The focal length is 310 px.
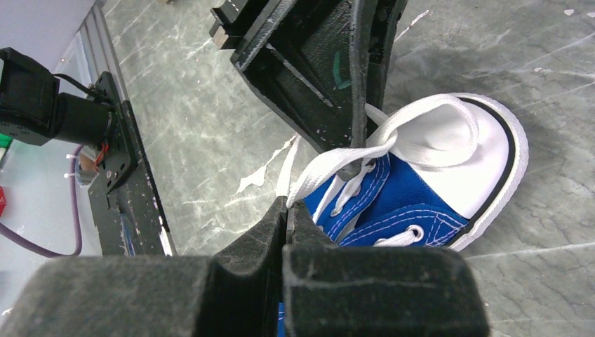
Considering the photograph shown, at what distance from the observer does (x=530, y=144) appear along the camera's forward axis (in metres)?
0.171

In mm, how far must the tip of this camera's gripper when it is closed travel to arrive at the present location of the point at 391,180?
60

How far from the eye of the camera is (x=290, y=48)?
0.466 ft

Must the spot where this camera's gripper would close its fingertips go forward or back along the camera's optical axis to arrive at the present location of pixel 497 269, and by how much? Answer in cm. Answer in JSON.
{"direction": "forward", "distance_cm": 2.0}

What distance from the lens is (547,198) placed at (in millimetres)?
163

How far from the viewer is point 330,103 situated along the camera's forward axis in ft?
0.479

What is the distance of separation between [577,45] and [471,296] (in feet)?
0.685

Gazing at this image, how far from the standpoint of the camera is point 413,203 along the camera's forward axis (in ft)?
0.517

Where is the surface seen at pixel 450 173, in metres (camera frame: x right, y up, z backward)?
(0.074, -0.003, -0.152)

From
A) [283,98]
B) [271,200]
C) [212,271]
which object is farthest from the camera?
[271,200]

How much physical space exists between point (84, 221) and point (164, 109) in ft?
0.702

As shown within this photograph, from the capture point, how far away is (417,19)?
221 millimetres

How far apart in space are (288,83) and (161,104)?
0.292 m

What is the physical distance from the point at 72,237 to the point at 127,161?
173 mm

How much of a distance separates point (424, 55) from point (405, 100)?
0.034m

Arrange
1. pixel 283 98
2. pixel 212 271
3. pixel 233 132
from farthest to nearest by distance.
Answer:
pixel 233 132
pixel 283 98
pixel 212 271

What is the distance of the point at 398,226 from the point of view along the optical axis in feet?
0.513

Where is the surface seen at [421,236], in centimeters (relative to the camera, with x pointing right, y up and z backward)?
(6.0, -3.5, -15.5)

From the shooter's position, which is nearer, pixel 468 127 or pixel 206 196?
pixel 468 127

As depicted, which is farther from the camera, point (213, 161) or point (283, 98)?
point (213, 161)

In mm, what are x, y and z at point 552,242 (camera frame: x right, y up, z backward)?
(131, -40, -159)

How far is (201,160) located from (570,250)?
301mm

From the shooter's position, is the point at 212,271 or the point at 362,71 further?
the point at 362,71

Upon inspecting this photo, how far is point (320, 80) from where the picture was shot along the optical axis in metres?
0.144

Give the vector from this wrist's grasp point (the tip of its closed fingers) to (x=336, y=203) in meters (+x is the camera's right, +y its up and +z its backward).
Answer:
(0.025, -0.003, -0.031)

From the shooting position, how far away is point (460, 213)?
150mm

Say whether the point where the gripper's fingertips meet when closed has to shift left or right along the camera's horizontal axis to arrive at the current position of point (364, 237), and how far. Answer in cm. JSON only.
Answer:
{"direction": "right", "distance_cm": 3.8}
